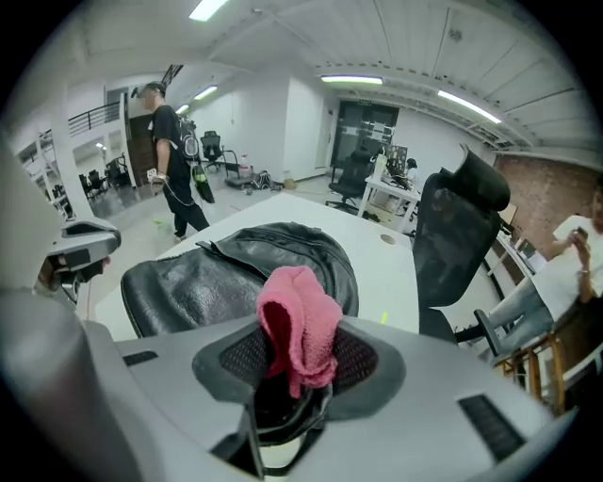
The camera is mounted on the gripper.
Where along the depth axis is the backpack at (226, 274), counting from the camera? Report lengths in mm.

165 mm

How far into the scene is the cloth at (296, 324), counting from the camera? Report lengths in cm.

7.3 cm

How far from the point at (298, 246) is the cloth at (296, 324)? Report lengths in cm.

26.4 cm

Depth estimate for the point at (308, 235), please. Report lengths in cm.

33.0 cm

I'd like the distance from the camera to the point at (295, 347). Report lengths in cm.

7.3 cm

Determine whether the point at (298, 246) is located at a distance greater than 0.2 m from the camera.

yes

